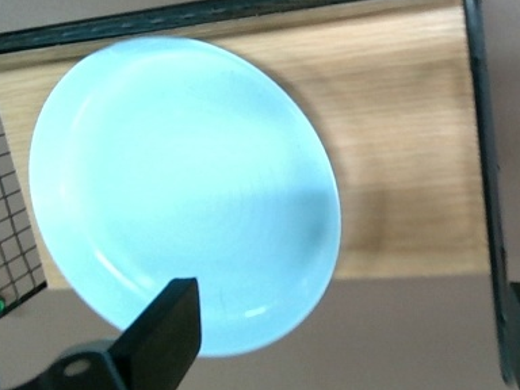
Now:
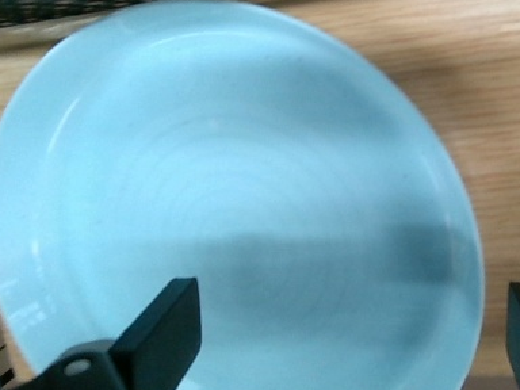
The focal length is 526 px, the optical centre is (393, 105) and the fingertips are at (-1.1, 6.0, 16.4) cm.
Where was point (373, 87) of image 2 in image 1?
[275, 94]
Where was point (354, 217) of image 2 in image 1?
[268, 174]
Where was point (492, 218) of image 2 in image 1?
[354, 174]
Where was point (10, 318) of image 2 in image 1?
[49, 244]
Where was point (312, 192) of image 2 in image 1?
[243, 158]
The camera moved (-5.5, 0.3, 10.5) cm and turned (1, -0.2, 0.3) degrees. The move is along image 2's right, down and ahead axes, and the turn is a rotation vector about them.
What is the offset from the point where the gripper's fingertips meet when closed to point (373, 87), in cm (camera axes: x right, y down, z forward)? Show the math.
Match in image 1: (275, 94)
Lens distortion: small
Without the rotation = (275, 94) rotated by (-1, 0.2, -0.3) degrees = (277, 104)
Parallax in x = 277 - 373 = -96 px
Pixels from centre = 277 - 393 = -116 px
Depth = (focal length * move right - pixels from centre * move ahead) / parallax = (526 * (-5.5) - (-116) * 10.5) / (-96) = (-2893 - (-1218)) / (-96) = -1675 / (-96) = 17.4 cm
Right of the camera = (x - centre x) * depth / focal length = (373 - 393) * 17.4 / 526 = -0.7 cm
Down from the camera = (y - centre y) * depth / focal length = (87 - 105) * 17.4 / 526 = -0.6 cm
From the fingertips = (right, down, depth) - fingertips = (-0.7, -0.6, 17.4) - (-1.1, 6.0, 16.4) = (0.4, -6.6, 1.0) cm
Between the fingers? no
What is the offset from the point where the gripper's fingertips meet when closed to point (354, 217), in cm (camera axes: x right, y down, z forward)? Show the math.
Match in image 1: (268, 174)
Lens distortion: small
Without the rotation = (268, 174) rotated by (-1, 0.2, -0.3) degrees = (270, 184)
Parallax in x = 270 - 354 = -84 px
Pixels from centre = 270 - 393 = -123 px
Depth = (focal length * move right - pixels from centre * move ahead) / parallax = (526 * (-5.5) - (-123) * 10.5) / (-84) = (-2893 - (-1291.5)) / (-84) = -1601.5 / (-84) = 19.1 cm
Right of the camera = (x - centre x) * depth / focal length = (354 - 393) * 19.1 / 526 = -1.4 cm
Down from the camera = (y - centre y) * depth / focal length = (217 - 105) * 19.1 / 526 = 4.1 cm
From the fingertips = (right, down, depth) - fingertips = (-1.4, 4.1, 19.1) - (-1.1, 6.0, 16.4) = (-0.3, -1.9, 2.7) cm
Between the fingers? no
